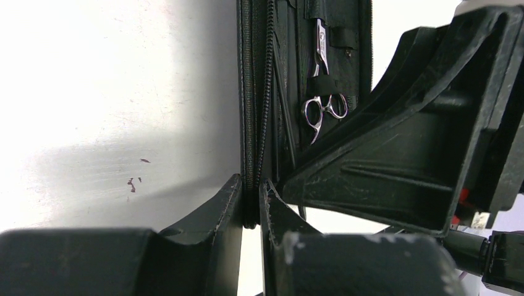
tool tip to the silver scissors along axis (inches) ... 5.0
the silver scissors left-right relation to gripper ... right
